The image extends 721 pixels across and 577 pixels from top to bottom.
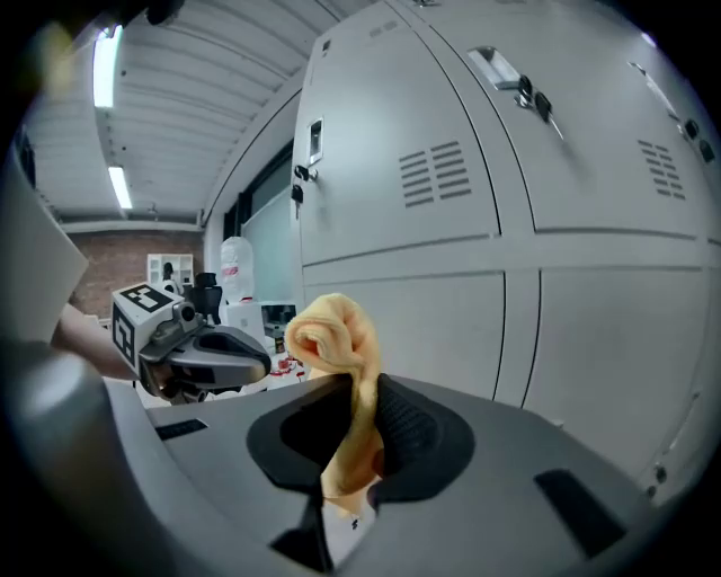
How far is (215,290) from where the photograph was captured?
2071 millimetres

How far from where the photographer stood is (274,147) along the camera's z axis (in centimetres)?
163.7

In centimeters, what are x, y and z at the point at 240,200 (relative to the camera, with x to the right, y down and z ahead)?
(-218.7, -159.4, 245.2)

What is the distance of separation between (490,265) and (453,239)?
0.038 meters

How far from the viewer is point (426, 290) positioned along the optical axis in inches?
5.94

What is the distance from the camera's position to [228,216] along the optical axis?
3047mm

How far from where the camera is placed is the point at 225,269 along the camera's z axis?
1166 mm

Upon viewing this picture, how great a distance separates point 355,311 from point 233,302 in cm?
152.4

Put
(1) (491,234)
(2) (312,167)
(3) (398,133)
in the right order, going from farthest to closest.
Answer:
(2) (312,167) → (3) (398,133) → (1) (491,234)

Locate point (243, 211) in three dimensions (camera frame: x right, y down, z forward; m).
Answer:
(-2.115, -1.384, 2.509)

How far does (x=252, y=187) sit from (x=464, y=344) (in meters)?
3.463

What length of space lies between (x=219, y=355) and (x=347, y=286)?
15.4 cm

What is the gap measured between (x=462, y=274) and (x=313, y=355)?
13.0 cm

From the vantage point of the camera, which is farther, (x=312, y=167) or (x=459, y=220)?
(x=312, y=167)

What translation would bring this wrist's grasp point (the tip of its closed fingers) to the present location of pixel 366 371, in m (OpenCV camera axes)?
(0.009, -0.002, -0.007)

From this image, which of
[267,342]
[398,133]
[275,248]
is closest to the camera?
[398,133]

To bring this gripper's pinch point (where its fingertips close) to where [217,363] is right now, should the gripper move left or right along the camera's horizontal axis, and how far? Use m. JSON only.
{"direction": "left", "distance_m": 0.125}

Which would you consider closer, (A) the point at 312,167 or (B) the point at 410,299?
(B) the point at 410,299

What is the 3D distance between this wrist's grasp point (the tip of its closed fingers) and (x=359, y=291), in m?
0.100

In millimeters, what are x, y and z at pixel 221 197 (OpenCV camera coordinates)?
(-2718, -1756, 2475)

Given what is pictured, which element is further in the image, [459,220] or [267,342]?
[267,342]

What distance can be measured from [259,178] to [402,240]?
3.103 metres

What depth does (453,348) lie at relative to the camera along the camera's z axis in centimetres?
14.0

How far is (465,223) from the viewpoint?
127 mm

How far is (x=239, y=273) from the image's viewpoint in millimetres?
1199

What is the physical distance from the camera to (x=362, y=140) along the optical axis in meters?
0.175

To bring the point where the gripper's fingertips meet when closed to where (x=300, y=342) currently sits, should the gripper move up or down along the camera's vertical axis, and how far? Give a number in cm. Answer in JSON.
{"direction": "up", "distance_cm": 2.2}
